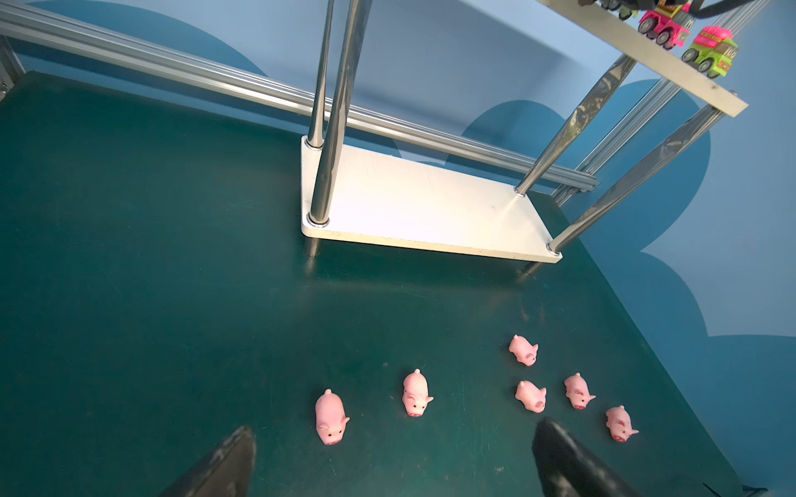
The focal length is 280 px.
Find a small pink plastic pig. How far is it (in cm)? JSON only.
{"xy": [330, 415], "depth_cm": 29.1}
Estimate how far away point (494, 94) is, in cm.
58.4
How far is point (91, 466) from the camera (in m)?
0.23
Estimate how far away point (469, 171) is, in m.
0.69
